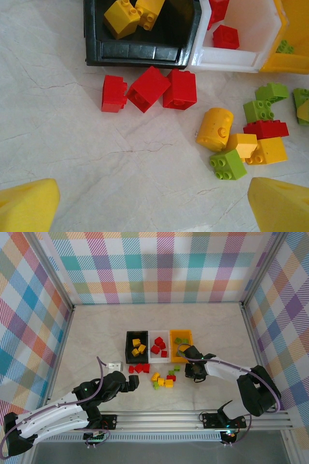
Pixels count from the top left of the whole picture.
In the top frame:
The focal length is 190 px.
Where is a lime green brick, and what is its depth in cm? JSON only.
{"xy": [228, 164], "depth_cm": 21.7}
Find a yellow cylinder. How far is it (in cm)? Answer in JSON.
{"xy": [214, 128], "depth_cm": 23.0}
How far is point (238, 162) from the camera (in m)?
0.221
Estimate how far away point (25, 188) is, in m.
0.078
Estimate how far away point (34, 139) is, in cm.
18.9
